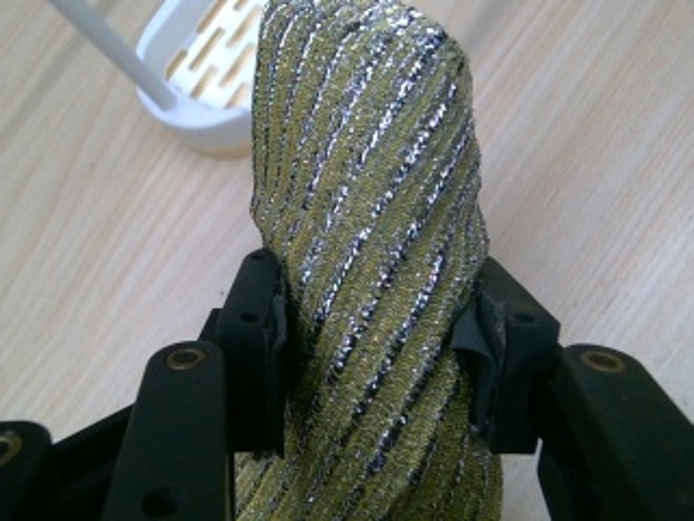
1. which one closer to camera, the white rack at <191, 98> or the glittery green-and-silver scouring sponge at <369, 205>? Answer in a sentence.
Between the white rack at <191, 98> and the glittery green-and-silver scouring sponge at <369, 205>, the lens is nearest to the glittery green-and-silver scouring sponge.
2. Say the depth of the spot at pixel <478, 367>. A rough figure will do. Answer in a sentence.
The camera is separated from the spot at pixel <478, 367> by 8 centimetres.
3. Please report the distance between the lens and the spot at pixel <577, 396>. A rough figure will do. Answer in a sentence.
The distance from the camera to the spot at pixel <577, 396> comes out to 7 centimetres.
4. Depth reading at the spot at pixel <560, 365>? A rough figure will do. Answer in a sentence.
The distance from the camera to the spot at pixel <560, 365> is 7 centimetres.
